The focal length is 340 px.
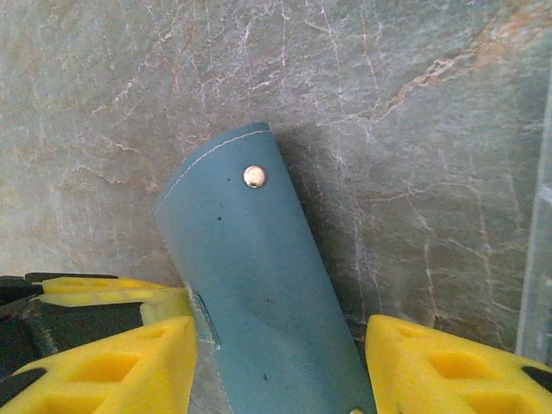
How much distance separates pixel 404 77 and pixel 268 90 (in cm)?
4.7

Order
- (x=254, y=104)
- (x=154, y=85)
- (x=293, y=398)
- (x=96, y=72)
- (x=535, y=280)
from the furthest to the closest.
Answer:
(x=96, y=72) → (x=154, y=85) → (x=254, y=104) → (x=293, y=398) → (x=535, y=280)

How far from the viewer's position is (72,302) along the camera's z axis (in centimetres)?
12.0

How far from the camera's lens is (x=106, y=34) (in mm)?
178

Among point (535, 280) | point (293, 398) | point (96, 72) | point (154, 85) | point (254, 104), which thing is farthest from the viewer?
point (96, 72)

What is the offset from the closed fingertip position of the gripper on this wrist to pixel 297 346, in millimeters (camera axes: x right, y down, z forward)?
(5, 5, 3)

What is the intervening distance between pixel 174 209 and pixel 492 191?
3.48 inches

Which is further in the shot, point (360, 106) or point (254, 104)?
point (254, 104)

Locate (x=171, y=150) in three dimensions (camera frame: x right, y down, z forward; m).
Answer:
(-0.051, -0.025, 0.159)

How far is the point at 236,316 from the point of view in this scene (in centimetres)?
10.1

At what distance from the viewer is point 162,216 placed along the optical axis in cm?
11.5

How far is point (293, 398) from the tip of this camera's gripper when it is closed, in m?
0.023

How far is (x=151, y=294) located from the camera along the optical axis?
0.465 feet

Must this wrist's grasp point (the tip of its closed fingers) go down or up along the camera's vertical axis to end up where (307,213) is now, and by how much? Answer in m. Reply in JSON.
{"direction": "up", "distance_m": 0.032}

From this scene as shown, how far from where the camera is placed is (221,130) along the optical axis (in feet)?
0.444

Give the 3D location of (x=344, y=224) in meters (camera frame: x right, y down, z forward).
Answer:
(0.021, 0.007, 0.108)

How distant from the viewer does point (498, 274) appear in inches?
3.25

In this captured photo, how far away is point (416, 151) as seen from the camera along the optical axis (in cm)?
9.0

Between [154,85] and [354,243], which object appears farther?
[154,85]

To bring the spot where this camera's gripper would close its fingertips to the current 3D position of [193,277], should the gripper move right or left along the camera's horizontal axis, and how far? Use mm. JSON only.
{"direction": "left", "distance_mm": 28}

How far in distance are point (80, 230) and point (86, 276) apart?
9.7 centimetres

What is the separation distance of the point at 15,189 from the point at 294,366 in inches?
14.39

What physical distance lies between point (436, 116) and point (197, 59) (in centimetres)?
9.7

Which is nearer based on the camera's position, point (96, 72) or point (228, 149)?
point (228, 149)

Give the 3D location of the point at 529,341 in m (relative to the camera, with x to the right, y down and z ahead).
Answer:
(0.061, 0.033, 0.081)

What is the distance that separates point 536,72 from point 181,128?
127 mm

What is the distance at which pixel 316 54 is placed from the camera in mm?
104
